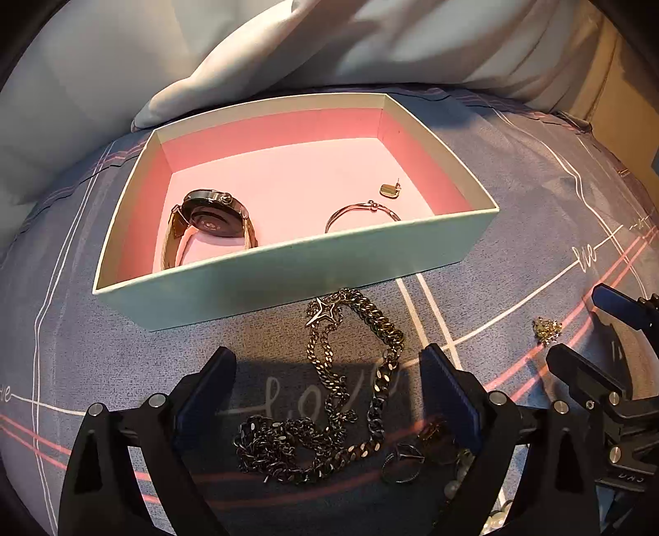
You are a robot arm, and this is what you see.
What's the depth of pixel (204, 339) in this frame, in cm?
11.4 cm.
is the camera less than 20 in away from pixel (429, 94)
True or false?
True.
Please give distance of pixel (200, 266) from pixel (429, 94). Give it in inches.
14.8 in.
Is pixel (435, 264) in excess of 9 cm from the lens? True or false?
True.
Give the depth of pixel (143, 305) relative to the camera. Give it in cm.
9.3 cm.
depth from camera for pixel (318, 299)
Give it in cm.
13.0 cm.
